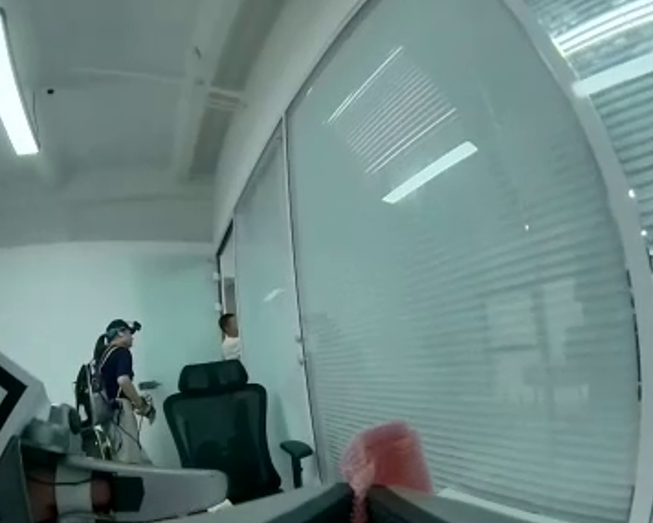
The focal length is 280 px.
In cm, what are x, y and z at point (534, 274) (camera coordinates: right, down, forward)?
(37.9, 0.4, 43.2)

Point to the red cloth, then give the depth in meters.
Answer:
(387, 456), 0.092 meters

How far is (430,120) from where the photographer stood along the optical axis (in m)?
0.699

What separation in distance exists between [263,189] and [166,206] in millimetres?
2144

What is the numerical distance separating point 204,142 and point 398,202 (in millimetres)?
3190

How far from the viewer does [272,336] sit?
1.510 m

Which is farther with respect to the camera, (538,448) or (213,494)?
(538,448)

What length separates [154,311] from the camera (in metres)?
2.794

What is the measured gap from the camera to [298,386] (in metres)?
1.197

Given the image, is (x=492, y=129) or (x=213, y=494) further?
(x=492, y=129)

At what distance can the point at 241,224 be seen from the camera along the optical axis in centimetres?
231.1

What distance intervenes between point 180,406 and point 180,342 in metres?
1.772

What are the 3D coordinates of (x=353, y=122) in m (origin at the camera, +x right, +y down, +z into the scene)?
(0.086, -0.511, 1.009)

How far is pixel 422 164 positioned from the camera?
70.5cm

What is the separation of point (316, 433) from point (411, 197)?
0.996 m

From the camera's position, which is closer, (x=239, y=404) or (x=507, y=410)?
(x=507, y=410)

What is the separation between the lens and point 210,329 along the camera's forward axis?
2980mm

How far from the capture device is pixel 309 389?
1.101 m
